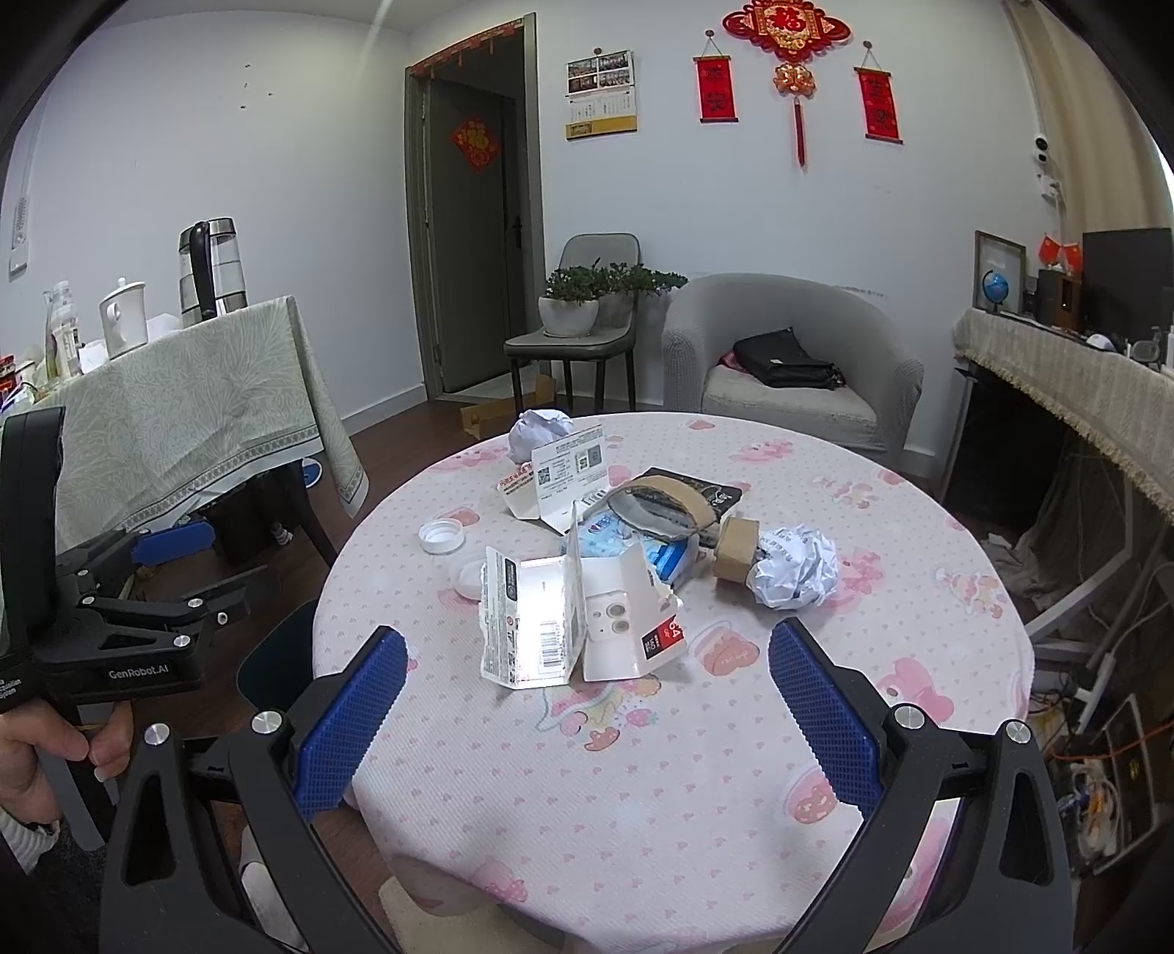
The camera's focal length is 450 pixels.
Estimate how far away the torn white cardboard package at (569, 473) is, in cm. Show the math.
True span ≈ 8.6 cm
Edges: (520, 519), (604, 442)
Span in pixels = √((604 - 520)² + (519 - 442)²) = 114 px
Depth = focal length × true span / span in pixels = 450 × 8.6 / 114 = 33.9 cm
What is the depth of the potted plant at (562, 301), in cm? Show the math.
True span ≈ 21.3 cm
Edges: (538, 301), (599, 301)
Span in pixels = 599 - 538 = 61 px
Depth = focal length × true span / span in pixels = 450 × 21.3 / 61 = 157.1 cm
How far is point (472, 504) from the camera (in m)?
0.347
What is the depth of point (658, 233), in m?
1.540
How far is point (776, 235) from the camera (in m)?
1.339
